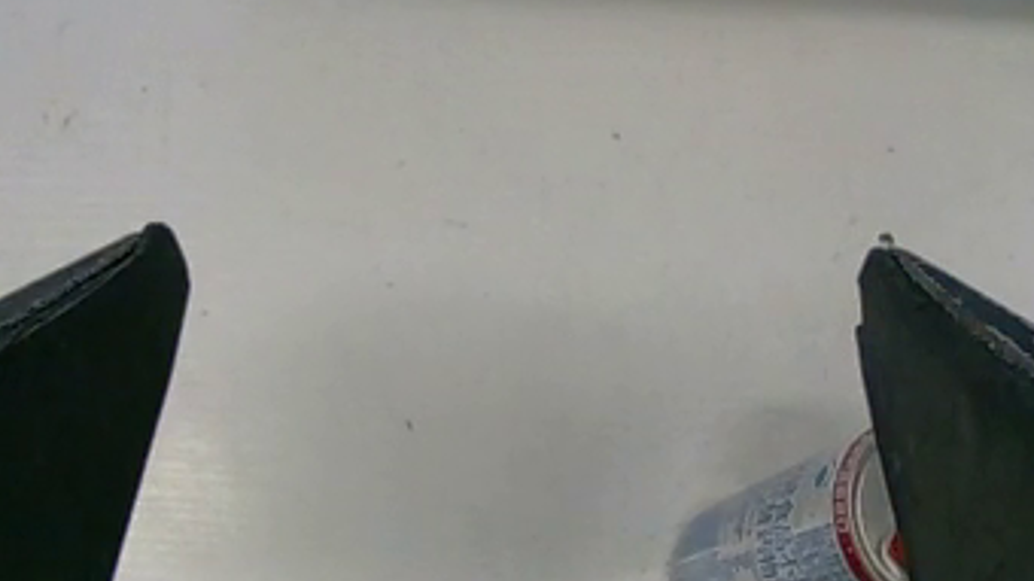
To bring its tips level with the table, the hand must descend 10.8 inches.
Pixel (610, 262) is 0.0 inches above the table.
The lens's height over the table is 16.2 inches.
